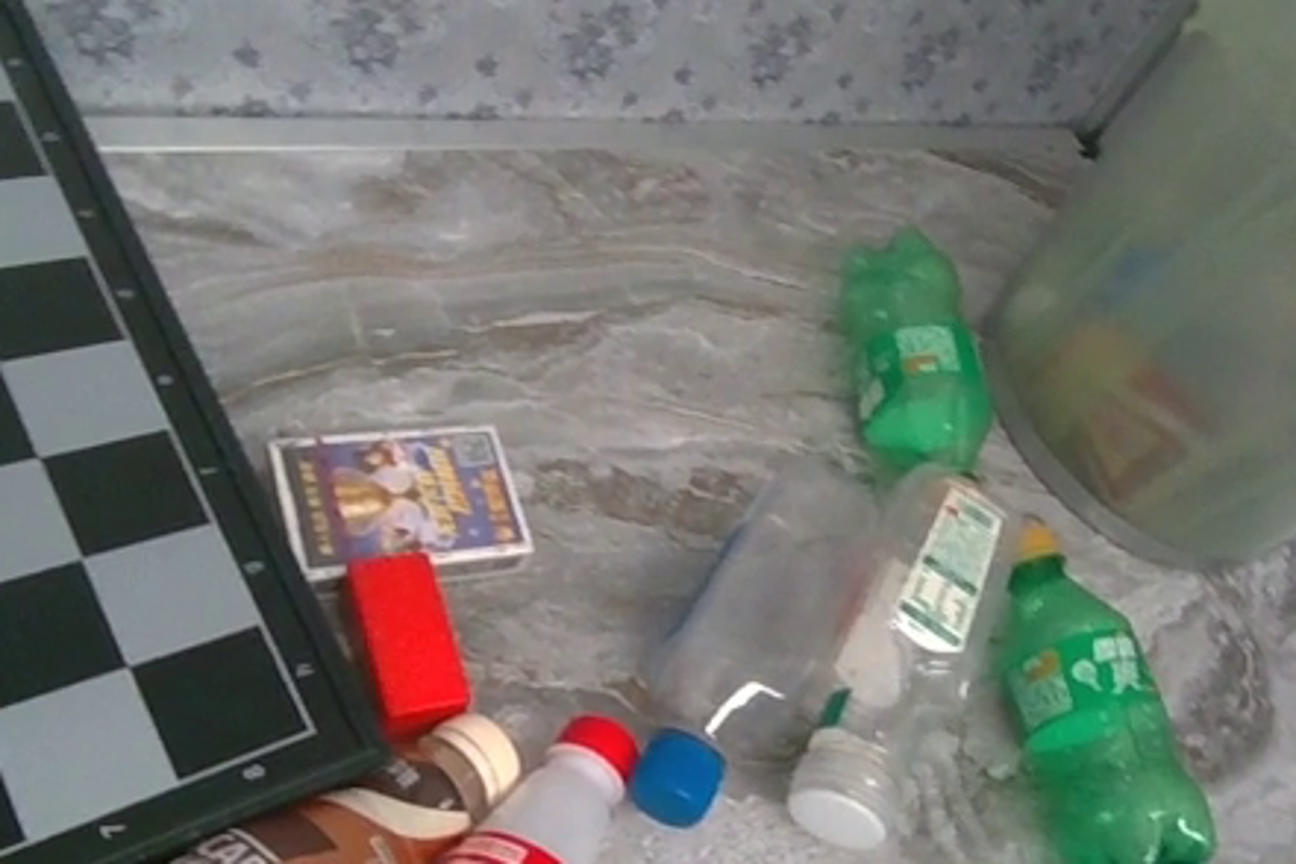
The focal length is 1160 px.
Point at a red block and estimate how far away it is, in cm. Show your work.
Position in the image: (401, 612)
Edges: (384, 560), (433, 727)
Span in the image = √((433 − 384)² + (727 − 560)²) = 174 px
Real span ≈ 6.3 cm
Distance from the camera = focal length × real span ÷ span in the image = 1160 × 6.3 ÷ 174 = 42.0 cm
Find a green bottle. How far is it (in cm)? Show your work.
Position in the image: (1124, 809)
Edges: (1020, 736), (1153, 679)
Span in the image = √((1153 − 1020)² + (736 − 679)²) = 145 px
Real span ≈ 5.9 cm
Distance from the camera = focal length × real span ÷ span in the image = 1160 × 5.9 ÷ 145 = 47.2 cm
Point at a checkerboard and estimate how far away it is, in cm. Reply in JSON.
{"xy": [60, 656], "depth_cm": 33.8}
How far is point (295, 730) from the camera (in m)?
0.354
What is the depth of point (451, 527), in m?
0.438
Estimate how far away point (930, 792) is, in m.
0.483
